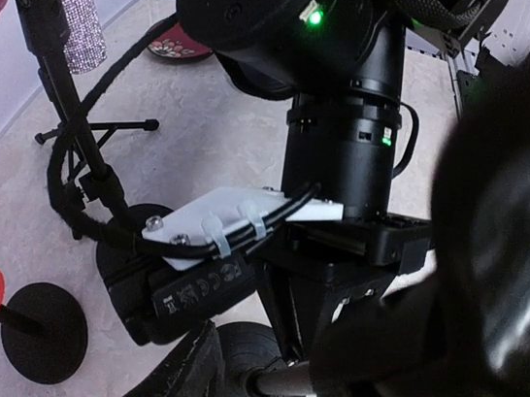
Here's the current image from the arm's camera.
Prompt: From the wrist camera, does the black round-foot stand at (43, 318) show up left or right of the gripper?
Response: Left

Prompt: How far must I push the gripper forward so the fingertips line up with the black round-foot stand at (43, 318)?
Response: 93 millimeters

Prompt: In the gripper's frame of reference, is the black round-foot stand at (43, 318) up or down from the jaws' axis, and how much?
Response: Down by 161 millimeters

